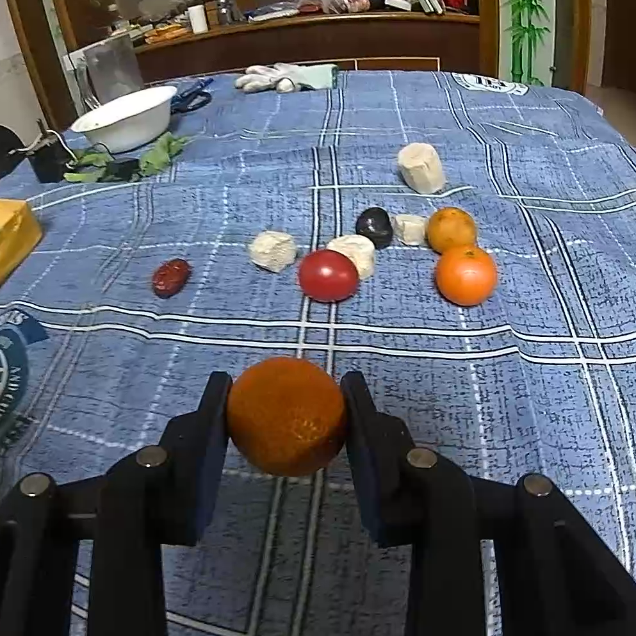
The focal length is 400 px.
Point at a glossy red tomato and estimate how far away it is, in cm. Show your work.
Location: (328, 277)
Endpoints: (298, 276), (358, 276)
Span in pixels = 358 − 298 = 60 px
True span ≈ 3.2 cm
Distance from the camera = focal length × true span ÷ span in pixels = 400 × 3.2 ÷ 60 = 21.3 cm
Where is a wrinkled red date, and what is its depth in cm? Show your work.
Location: (172, 274)
Endpoints: (154, 293), (186, 261)
Span in pixels = √((186 − 154)² + (293 − 261)²) = 45 px
True span ≈ 2.9 cm
Distance from the camera = focal length × true span ÷ span in pixels = 400 × 2.9 ÷ 45 = 25.8 cm
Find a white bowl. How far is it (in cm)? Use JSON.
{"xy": [129, 120], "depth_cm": 41.4}
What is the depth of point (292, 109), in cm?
46.8
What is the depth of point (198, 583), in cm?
11.7
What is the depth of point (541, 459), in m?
0.130
